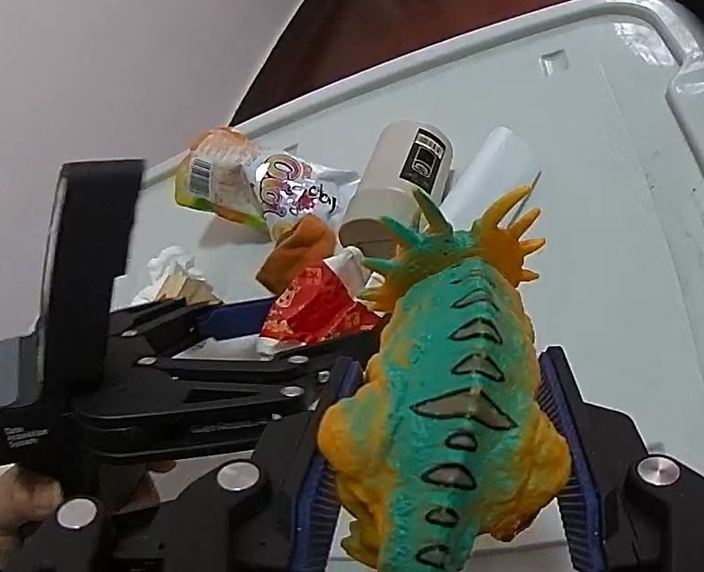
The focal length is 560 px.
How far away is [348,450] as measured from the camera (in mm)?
82

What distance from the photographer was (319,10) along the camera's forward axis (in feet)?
5.508

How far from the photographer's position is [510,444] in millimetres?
74

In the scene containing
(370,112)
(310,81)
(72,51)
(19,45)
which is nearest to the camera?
(370,112)

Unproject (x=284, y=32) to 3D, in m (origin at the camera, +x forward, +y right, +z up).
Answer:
(1.510, -0.221, 0.732)

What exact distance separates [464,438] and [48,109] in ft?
3.237

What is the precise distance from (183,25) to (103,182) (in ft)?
3.817

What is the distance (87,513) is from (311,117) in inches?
17.25

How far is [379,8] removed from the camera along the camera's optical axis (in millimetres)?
1554

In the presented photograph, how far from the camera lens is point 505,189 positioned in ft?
0.919

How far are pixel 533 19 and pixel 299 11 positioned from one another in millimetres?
1402

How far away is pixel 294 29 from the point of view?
1.543m

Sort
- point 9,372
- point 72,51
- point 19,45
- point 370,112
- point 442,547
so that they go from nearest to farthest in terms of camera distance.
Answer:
point 442,547 < point 9,372 < point 370,112 < point 19,45 < point 72,51

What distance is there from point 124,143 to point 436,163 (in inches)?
34.40

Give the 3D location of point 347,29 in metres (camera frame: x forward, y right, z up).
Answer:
(1.569, -0.035, 0.776)

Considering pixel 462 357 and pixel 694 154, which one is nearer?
pixel 462 357

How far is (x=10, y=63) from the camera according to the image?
0.754 m

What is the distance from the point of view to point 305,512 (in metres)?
0.078

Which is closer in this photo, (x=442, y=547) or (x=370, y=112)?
(x=442, y=547)

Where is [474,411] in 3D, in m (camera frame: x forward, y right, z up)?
(0.074, 0.017, -0.018)

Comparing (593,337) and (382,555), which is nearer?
(382,555)

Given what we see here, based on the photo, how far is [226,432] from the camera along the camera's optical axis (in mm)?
186

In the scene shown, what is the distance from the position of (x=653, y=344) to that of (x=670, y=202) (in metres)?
0.080
